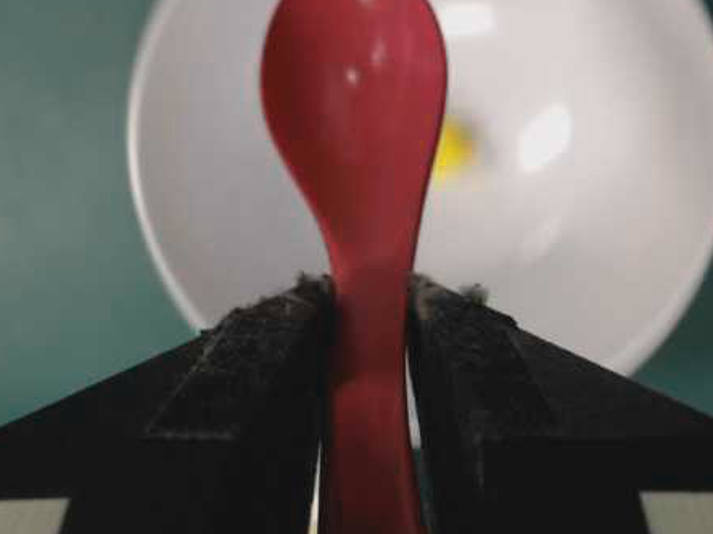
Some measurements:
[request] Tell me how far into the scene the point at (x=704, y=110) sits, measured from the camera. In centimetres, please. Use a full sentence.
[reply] Along the camera's viewing axis, the point at (x=704, y=110) is 24.5 centimetres out.
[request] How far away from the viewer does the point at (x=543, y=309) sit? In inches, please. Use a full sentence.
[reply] Seen from the camera, the point at (x=543, y=309) lies at a depth of 11.2 inches.
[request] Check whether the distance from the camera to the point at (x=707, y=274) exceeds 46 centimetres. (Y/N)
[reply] N
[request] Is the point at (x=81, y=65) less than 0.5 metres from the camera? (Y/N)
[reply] Y
